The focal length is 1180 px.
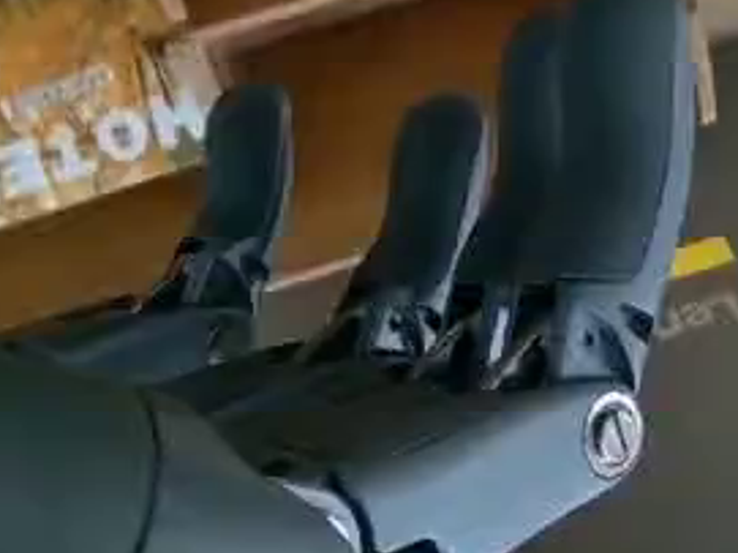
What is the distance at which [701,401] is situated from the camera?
34.0 cm

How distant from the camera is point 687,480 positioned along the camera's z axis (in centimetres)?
32.5

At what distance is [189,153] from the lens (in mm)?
237

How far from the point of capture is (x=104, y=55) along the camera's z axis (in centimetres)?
23.6

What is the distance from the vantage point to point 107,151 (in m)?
0.238

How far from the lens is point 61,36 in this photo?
237mm

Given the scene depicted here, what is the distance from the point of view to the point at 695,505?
31.9cm

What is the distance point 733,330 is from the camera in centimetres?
35.6
